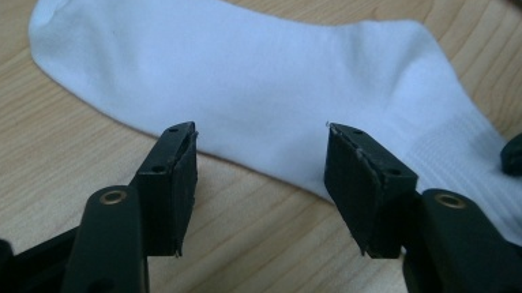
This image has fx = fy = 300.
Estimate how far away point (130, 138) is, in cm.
12.0
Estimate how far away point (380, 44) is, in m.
0.130
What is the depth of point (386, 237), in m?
0.066
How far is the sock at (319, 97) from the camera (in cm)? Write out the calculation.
Real span ≈ 21.6 cm
Edge pixels: (29, 30), (502, 140)
Span in pixels = √((502 - 29)² + (140 - 30)²) = 486 px
Distance = focal length · real span / span in pixels = 300 · 21.6 / 486 = 13.3 cm
